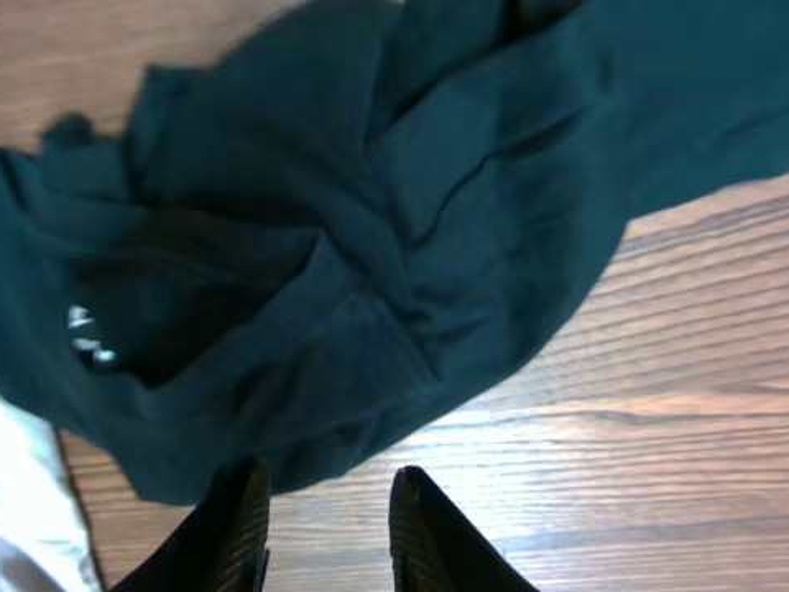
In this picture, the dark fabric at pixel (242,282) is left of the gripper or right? Left
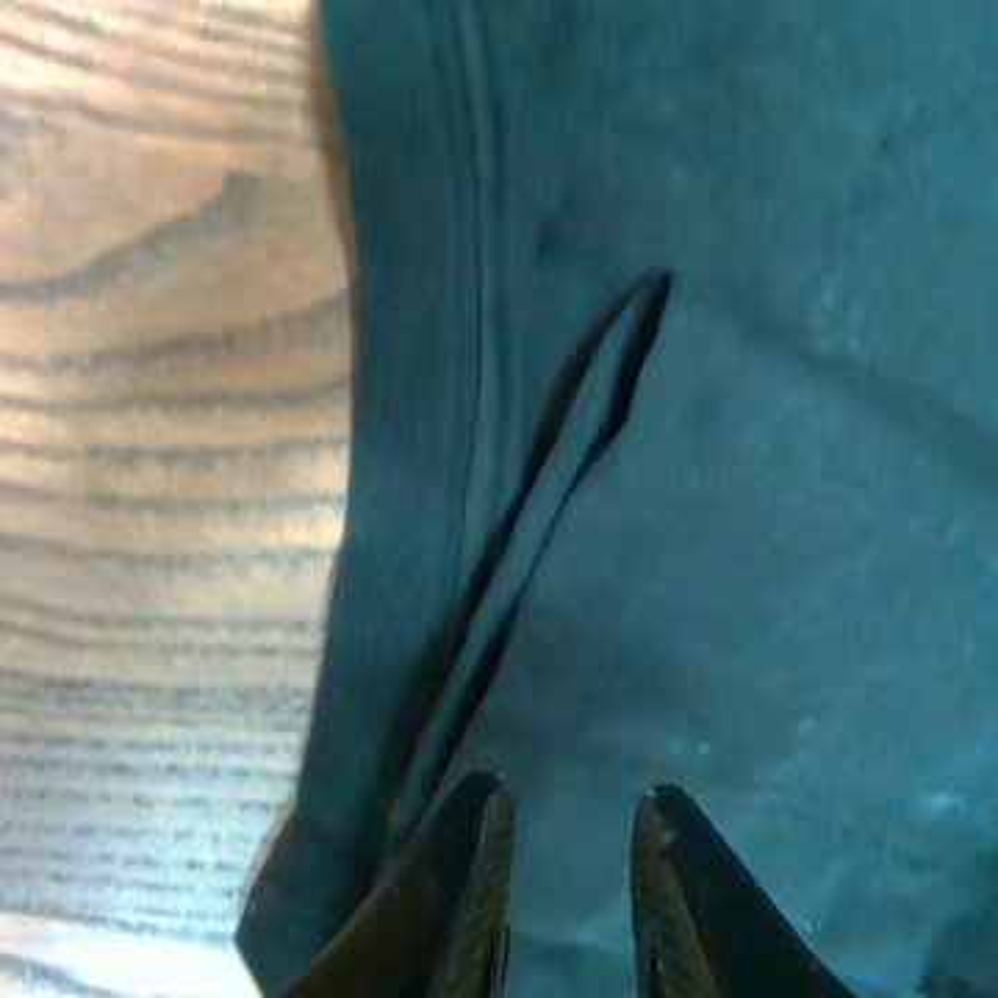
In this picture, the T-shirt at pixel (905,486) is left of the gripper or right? Right
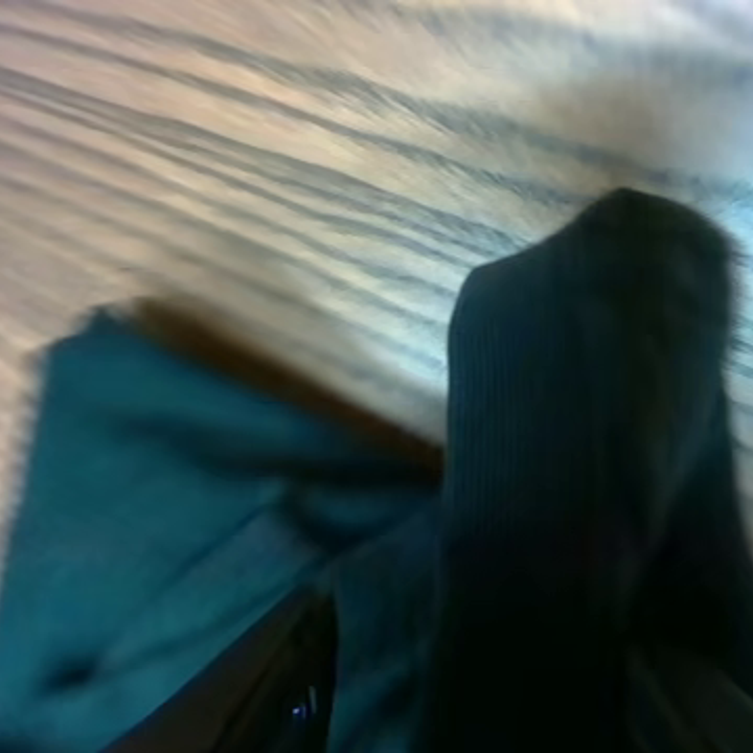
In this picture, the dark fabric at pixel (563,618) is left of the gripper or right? Right
